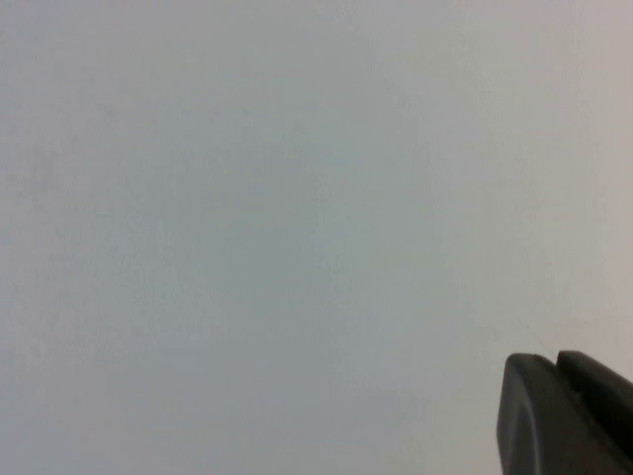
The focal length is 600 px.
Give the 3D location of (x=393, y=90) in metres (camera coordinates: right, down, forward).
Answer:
(0.055, -0.106, 0.408)

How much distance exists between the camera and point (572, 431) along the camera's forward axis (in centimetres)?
8.3

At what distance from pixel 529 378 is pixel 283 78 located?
345 millimetres

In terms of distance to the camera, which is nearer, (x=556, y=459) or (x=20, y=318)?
(x=556, y=459)

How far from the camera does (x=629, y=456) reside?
8.1cm

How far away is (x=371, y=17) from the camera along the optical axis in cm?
40.4

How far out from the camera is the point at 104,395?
43.5cm

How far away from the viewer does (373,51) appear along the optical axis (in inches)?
15.99

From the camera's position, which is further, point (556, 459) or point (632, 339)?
point (632, 339)

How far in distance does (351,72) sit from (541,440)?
356 mm

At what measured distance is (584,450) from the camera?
0.078m

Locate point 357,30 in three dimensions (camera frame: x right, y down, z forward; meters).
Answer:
(0.030, -0.146, 0.406)

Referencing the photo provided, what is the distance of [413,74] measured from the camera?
1.334 feet

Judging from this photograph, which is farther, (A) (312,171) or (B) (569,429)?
(A) (312,171)

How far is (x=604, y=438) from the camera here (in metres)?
0.082

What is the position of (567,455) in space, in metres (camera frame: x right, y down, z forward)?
(0.033, 0.027, 0.077)

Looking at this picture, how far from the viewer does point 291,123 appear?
0.413m

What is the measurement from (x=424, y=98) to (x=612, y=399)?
341 mm

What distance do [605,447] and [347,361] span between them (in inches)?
13.80

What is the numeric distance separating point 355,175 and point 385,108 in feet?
0.163

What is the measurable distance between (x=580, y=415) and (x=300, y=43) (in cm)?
36.3
